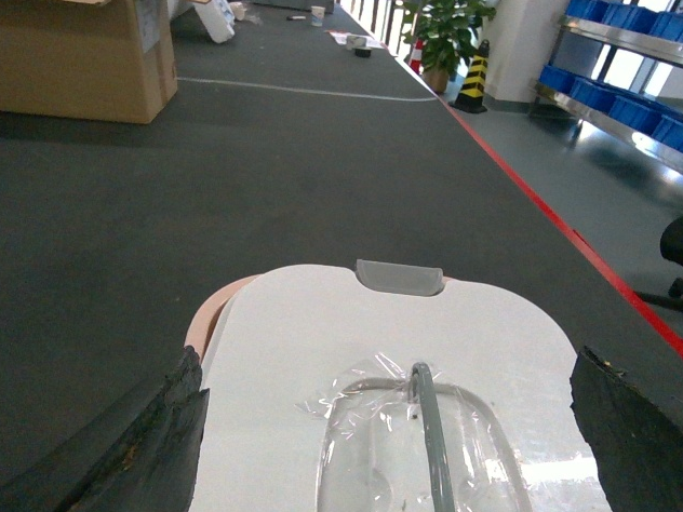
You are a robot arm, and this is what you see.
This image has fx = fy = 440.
### What depth does the camera see the lid located at (322, 355) at? A rough figure will do.
0.26 m.

### What depth would a depth sensor at the camera report for pixel (305, 348)? A rough figure will do.
Approximately 0.27 m.

### Report the depth value at pixel (286, 340). A rough figure will do.
Roughly 0.27 m.

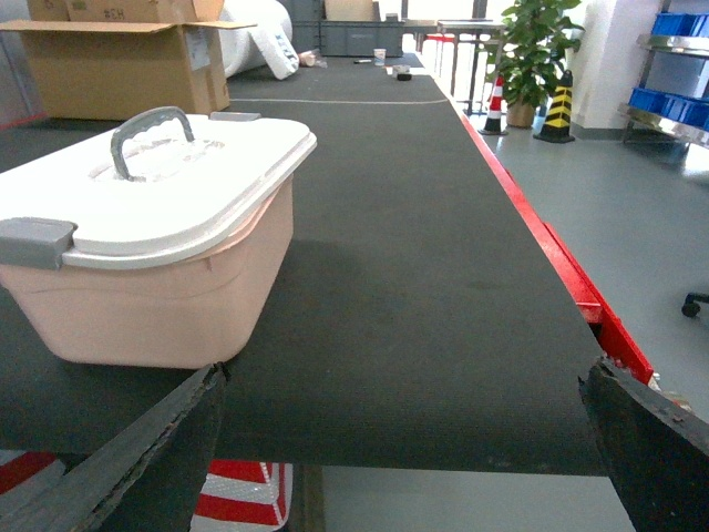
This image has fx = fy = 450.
### What depth does the camera see the red strip located at (554, 254) at? A rough figure will do.
0.62 m.

### What depth would a depth sensor at the camera report for the box located at (156, 277)? A rough figure will do.
Approximately 0.33 m.

### Report the depth value at pixel (509, 210). A rough figure will do.
Roughly 0.76 m.

